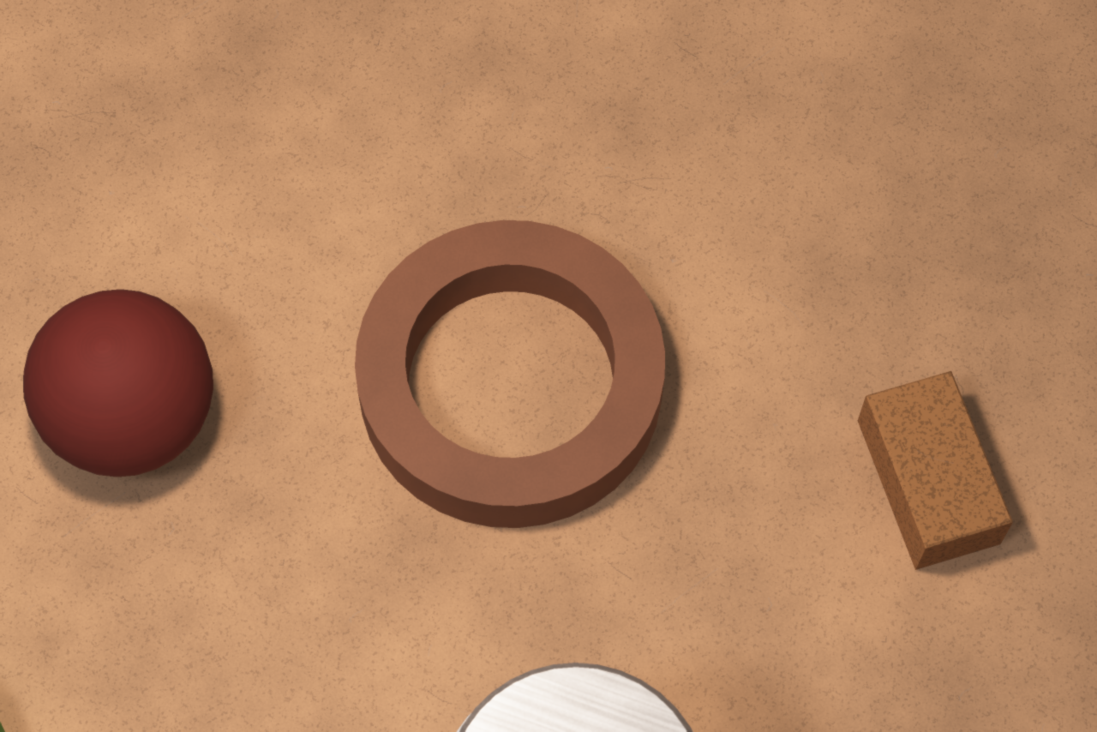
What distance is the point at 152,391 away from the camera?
2.685 feet

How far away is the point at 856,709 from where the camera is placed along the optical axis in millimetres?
837

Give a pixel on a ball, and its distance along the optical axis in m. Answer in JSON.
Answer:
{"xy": [117, 382], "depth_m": 0.814}

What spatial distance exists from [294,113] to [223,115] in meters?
0.028

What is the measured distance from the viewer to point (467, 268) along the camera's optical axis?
0.876 metres

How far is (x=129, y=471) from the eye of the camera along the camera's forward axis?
2.746 feet

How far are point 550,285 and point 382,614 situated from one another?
13.8 cm

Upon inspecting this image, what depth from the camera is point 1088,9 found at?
3.108 feet

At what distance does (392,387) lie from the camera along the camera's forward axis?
0.857 metres

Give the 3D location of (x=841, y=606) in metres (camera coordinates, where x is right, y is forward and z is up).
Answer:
(0.105, 0.851, -0.086)

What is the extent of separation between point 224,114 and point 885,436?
286mm

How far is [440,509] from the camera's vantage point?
0.861 metres

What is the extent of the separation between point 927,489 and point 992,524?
0.083ft

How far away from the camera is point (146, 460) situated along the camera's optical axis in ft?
2.730

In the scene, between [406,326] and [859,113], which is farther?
[859,113]

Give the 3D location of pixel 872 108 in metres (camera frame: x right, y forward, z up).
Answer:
(0.126, 0.930, 0.101)
